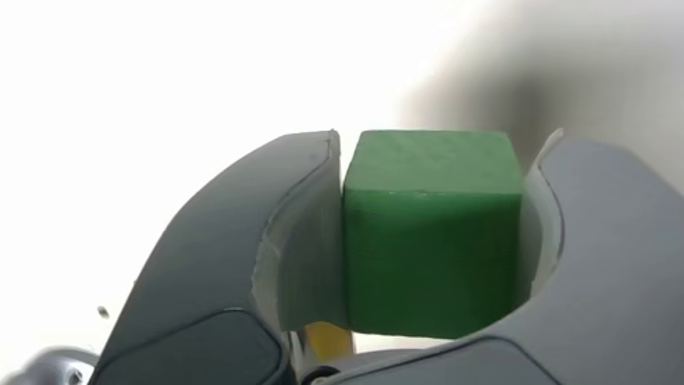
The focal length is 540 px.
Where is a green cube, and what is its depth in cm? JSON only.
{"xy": [433, 196], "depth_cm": 11.1}
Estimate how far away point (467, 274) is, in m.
0.115
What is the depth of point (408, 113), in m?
0.281
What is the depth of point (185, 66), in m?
0.293
